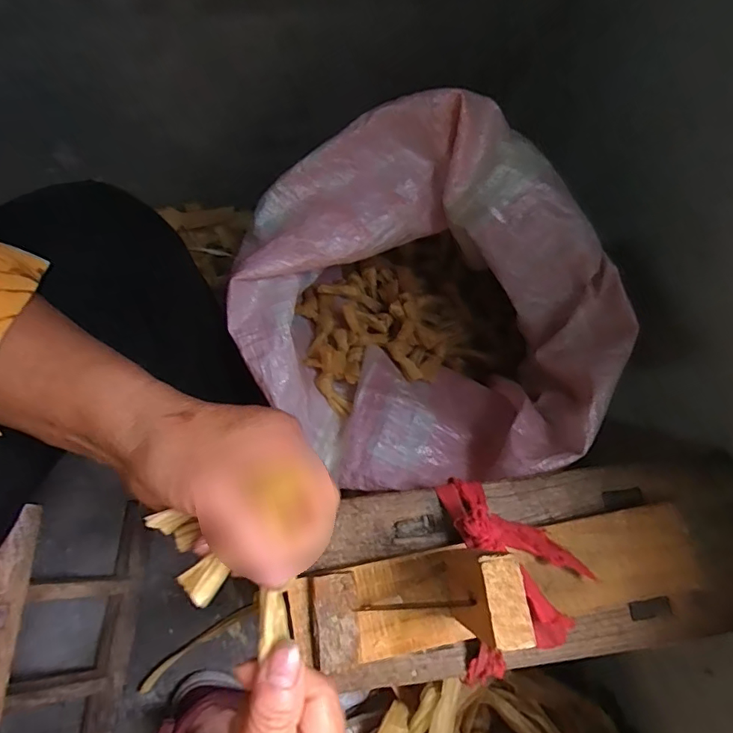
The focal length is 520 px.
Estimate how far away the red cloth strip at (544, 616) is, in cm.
35.1
